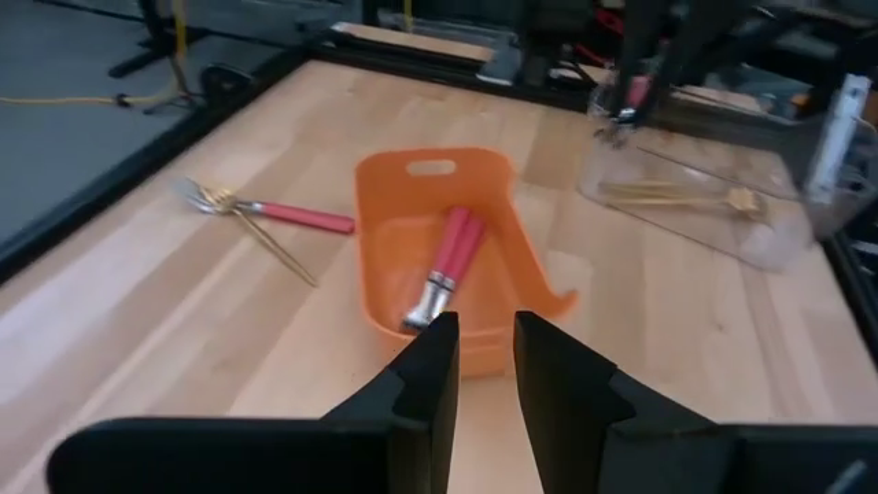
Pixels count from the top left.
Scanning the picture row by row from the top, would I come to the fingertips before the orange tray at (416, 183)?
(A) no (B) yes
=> (A)
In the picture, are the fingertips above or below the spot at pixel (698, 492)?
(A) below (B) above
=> (B)
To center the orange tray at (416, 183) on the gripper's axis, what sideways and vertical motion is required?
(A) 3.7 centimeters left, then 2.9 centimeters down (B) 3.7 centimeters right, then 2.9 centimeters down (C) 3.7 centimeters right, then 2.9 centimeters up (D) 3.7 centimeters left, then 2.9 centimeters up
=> (A)
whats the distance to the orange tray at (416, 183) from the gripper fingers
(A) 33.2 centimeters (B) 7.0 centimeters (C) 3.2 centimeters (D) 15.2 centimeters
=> (A)
